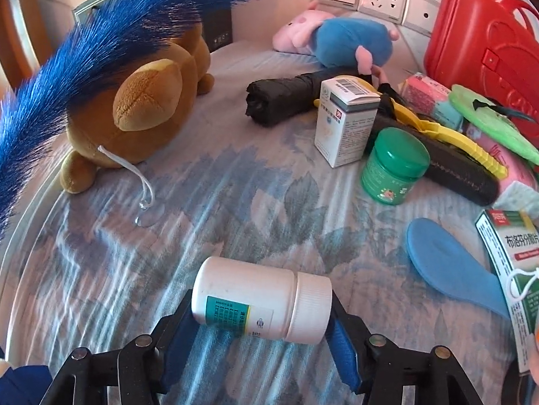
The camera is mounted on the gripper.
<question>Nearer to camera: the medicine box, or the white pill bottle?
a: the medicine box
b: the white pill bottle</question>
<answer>b</answer>
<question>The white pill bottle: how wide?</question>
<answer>3.0 cm</answer>
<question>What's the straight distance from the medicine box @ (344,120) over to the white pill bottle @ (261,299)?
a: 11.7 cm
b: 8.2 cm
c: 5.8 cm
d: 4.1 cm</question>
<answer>a</answer>
